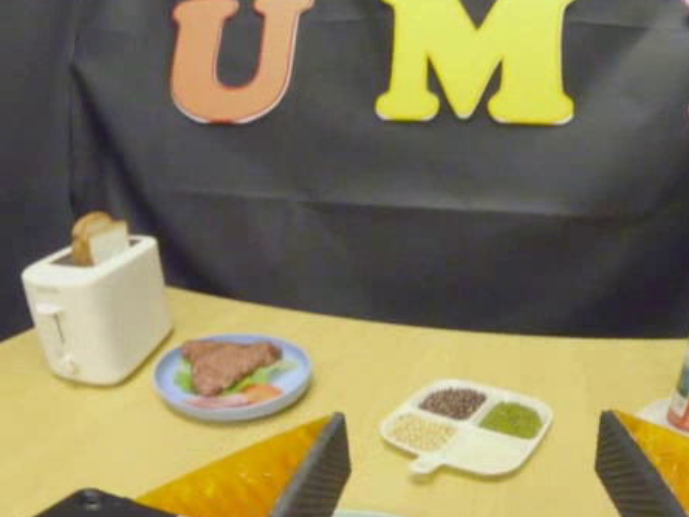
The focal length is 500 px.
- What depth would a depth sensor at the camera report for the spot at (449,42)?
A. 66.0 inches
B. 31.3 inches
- B.
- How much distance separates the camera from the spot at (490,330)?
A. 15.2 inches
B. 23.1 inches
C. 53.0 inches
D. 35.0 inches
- D.
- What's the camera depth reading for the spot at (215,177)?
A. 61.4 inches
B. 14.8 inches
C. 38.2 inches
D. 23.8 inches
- C.
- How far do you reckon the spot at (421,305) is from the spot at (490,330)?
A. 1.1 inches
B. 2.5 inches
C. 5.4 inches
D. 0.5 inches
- C.
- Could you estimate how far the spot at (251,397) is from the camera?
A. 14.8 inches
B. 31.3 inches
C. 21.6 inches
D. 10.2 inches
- C.
